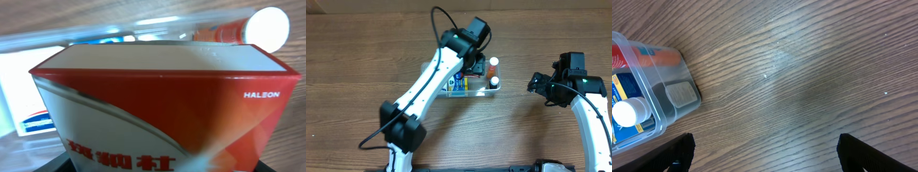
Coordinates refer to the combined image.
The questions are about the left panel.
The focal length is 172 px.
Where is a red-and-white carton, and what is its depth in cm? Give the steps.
Pixel: (163, 109)
Edges: (47, 109), (283, 109)
Span in the image = 283 - 47 = 236 px
Actual span ≈ 7.3 cm
Depth = focal length * actual span / span in the image = 172 * 7.3 / 236 = 5.3 cm
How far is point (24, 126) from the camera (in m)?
0.22
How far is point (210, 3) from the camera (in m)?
0.26
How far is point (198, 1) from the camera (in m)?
0.25
